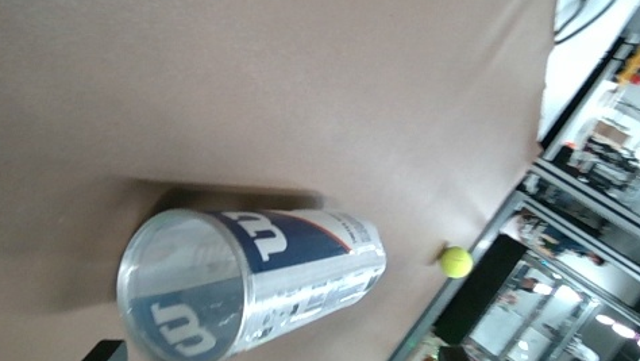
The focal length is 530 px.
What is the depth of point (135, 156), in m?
0.227
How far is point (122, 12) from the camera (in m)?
0.181
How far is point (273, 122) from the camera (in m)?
0.300
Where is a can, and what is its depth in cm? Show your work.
Position in the image: (214, 284)
Opposite edges: (251, 211), (251, 348)
Size in the image = 348 − 211 = 137 px
True size ≈ 6.8 cm
Depth = focal length × true size / size in the image = 530 × 6.8 / 137 = 26.3 cm
